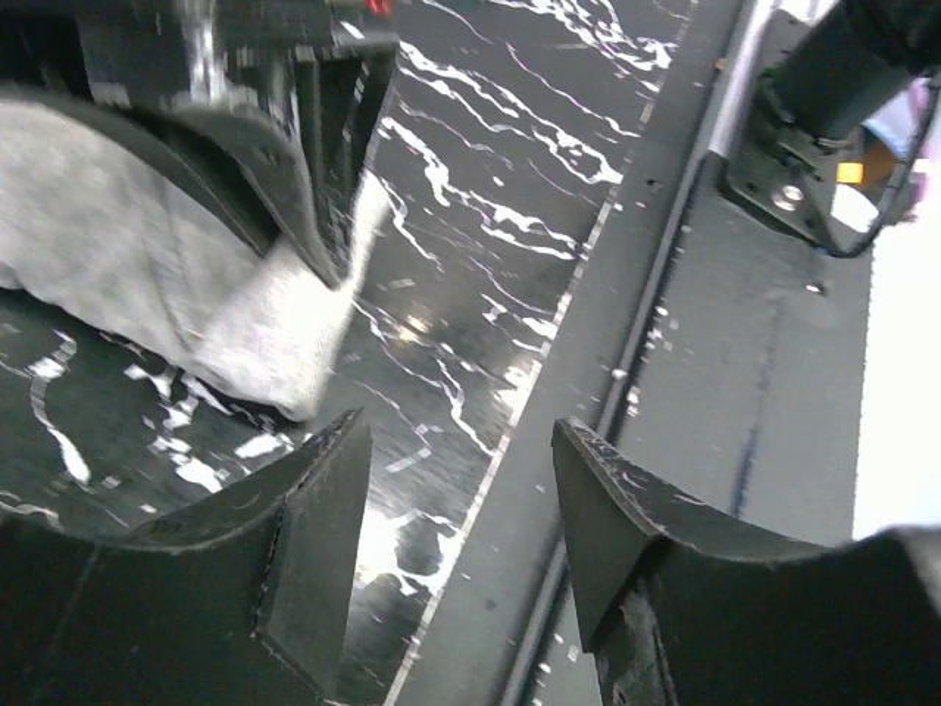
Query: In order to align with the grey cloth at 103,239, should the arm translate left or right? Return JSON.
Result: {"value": "left"}
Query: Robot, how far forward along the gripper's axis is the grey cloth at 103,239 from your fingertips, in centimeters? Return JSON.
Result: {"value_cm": 7.2}
